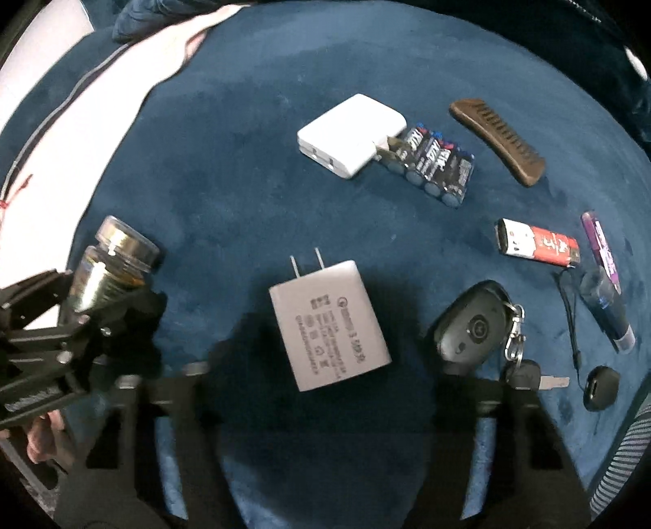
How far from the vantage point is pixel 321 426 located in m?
0.10

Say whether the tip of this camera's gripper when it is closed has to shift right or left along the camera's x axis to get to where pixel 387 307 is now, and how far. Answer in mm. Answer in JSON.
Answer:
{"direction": "right", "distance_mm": 32}

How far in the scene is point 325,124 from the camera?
14.0cm

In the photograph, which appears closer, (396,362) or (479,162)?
(396,362)

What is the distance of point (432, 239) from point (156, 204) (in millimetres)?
188

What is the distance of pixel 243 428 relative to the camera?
107 mm

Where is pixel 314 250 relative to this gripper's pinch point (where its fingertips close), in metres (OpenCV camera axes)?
(-0.005, -0.042, 0.004)

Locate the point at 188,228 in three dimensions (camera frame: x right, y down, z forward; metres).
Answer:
(-0.085, -0.021, 0.144)

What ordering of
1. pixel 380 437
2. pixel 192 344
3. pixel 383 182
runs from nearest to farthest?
pixel 380 437 < pixel 192 344 < pixel 383 182

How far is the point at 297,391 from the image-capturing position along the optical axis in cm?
11.2

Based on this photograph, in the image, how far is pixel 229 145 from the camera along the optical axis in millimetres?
162

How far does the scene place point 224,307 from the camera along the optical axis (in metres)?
0.13

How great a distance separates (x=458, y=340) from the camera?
107mm

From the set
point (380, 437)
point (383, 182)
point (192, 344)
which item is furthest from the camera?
point (383, 182)

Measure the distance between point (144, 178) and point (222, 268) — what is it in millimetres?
121

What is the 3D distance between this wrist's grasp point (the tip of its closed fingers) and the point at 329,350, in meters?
0.02

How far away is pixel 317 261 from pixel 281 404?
77 mm

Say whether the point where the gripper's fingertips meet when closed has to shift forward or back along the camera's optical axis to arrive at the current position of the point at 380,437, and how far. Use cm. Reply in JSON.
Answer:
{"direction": "back", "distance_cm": 2.8}

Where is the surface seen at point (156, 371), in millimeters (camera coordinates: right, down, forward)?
(-100, 67, 117)

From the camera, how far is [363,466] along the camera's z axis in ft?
0.31

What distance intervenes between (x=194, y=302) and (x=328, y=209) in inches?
3.70

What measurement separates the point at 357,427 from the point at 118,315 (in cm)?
12.9

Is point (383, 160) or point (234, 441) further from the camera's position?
point (383, 160)

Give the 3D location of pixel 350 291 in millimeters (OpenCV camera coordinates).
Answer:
(14, 15, 121)

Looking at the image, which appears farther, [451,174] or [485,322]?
[451,174]

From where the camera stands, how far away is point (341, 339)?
0.11 meters

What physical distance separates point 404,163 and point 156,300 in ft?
0.54
